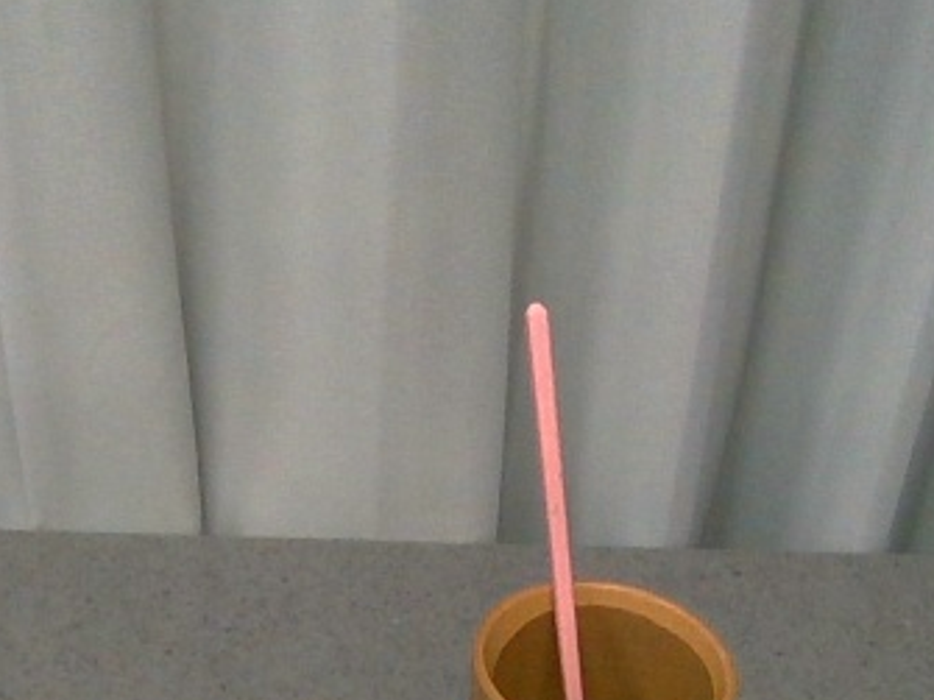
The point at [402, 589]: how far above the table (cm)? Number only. 0.0
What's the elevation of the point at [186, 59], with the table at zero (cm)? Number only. 25.5
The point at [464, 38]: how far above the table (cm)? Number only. 26.9
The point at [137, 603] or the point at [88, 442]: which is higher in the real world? point at [88, 442]
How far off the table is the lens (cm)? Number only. 35.3
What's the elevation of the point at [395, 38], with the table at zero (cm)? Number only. 27.0
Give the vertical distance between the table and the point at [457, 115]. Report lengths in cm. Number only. 23.6
